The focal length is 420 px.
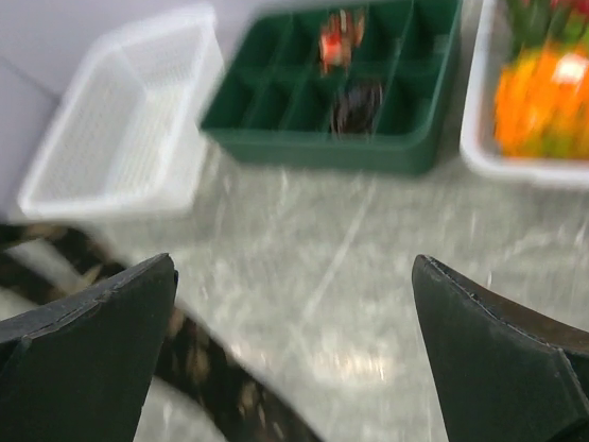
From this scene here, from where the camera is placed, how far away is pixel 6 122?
853mm

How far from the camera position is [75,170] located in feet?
2.193

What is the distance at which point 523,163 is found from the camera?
1.078ft

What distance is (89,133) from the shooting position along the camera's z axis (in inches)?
27.44

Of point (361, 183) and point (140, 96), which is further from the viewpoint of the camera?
point (140, 96)

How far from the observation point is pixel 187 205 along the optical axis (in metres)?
0.598

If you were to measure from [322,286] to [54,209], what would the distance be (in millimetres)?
370

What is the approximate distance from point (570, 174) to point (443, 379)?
0.870 feet

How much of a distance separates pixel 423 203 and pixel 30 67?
85.6 cm

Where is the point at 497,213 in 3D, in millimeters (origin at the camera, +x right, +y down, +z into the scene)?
(210, -8, 423)

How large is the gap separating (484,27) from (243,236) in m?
0.361

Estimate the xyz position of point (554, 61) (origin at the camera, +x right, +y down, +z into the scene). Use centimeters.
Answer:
(20.9, -12.9, 32.4)

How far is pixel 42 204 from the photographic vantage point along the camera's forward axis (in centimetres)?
61.8

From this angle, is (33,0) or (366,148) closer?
(366,148)

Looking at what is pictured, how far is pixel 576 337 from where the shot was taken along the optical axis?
77 mm

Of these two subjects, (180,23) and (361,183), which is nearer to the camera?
(361,183)

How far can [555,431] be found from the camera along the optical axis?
6.4cm

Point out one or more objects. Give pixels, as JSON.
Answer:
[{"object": "tie", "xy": [225, 391]}]
